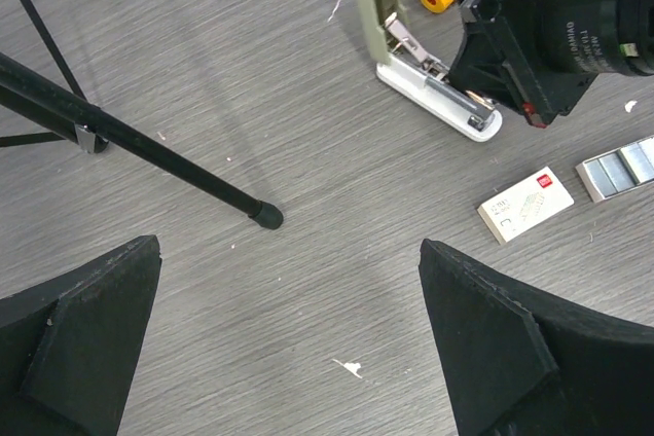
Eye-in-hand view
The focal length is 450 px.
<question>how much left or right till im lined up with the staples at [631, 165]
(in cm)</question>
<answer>23.5 centimetres to the right</answer>
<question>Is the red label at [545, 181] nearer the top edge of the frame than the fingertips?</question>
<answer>yes</answer>
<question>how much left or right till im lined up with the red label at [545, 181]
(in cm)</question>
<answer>17.8 centimetres to the right</answer>
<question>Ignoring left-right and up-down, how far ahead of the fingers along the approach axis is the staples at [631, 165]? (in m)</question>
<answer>roughly 0.126 metres</answer>
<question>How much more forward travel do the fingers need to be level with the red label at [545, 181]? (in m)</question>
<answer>roughly 0.120 metres</answer>
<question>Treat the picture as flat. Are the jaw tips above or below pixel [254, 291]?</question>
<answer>above</answer>
